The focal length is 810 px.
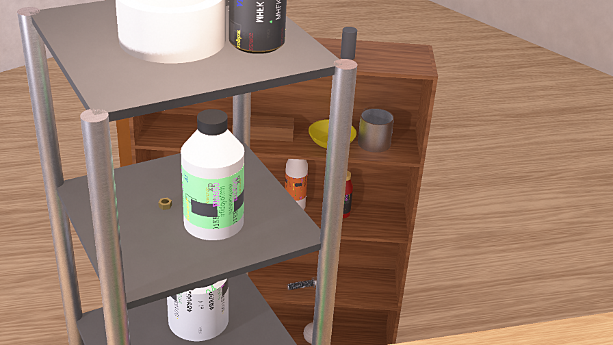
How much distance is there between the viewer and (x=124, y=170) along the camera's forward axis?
0.951 meters

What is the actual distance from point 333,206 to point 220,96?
0.189 m

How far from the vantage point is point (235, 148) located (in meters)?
0.817

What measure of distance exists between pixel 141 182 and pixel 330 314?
26.2 cm

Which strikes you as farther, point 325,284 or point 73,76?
point 325,284

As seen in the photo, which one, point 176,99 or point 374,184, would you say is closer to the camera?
point 176,99

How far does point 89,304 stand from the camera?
103.85 inches

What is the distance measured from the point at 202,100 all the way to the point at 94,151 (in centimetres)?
10.0

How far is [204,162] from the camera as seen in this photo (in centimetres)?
80.3

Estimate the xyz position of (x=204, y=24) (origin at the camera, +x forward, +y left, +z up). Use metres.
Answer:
(0.723, 0.091, 0.132)

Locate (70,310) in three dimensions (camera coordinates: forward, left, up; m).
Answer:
(1.019, 0.295, -0.173)

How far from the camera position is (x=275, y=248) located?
2.779 ft

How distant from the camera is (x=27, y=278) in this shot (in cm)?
272.4

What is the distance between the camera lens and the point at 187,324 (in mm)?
992

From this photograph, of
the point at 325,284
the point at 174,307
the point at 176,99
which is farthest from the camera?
the point at 174,307

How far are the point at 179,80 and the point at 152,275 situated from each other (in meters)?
0.211

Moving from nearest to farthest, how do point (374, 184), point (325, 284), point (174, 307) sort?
1. point (325, 284)
2. point (174, 307)
3. point (374, 184)

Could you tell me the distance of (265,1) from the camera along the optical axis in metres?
0.723

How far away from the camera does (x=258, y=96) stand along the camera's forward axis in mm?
2150

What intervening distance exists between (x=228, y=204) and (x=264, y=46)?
0.579ft

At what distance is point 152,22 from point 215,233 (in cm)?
24.1

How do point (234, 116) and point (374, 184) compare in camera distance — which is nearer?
point (234, 116)

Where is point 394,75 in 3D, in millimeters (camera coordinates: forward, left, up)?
(1914, -207, 228)
